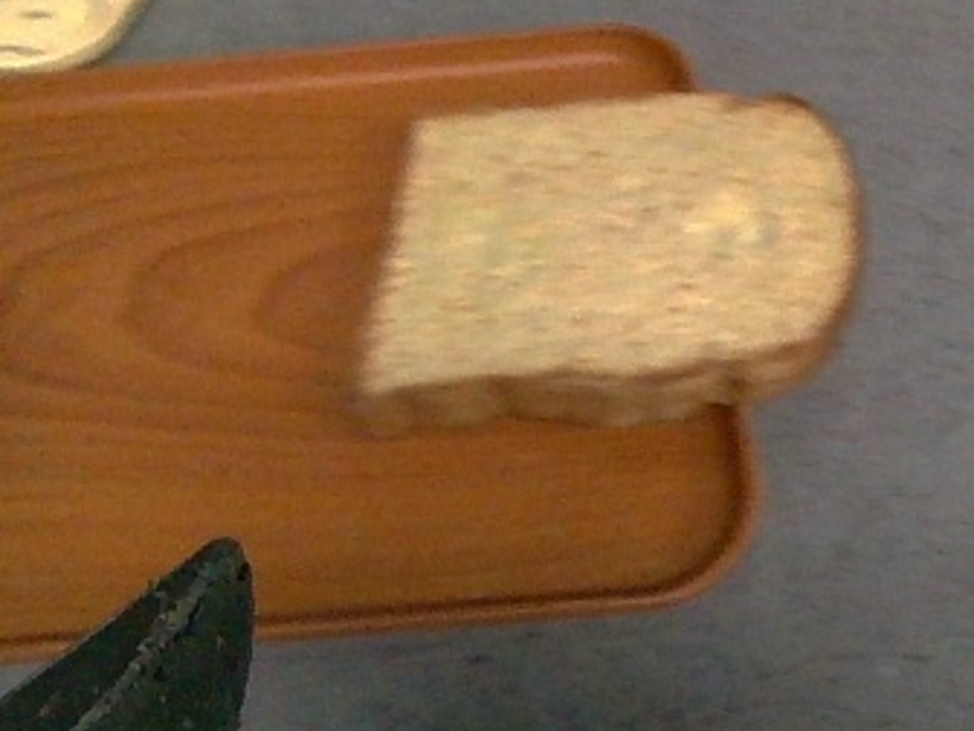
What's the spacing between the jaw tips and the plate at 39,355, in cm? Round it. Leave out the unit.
31
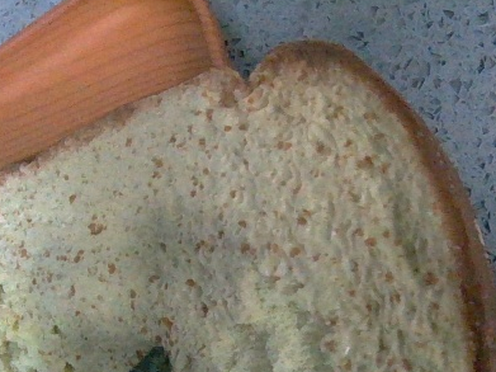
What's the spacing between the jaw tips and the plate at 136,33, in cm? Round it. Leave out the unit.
11
